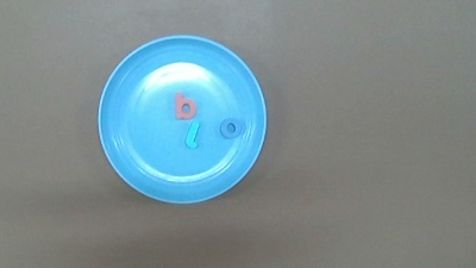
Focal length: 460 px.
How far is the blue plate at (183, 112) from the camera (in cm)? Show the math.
True size ≈ 19.7 cm
Edge pixels: (182, 36), (182, 203)
Apparent size = 203 − 36 = 167 px
Depth = focal length × true size / apparent size = 460 × 19.7 / 167 = 54.3 cm
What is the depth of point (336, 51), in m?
0.551
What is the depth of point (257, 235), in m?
0.587
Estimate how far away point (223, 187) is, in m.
0.557
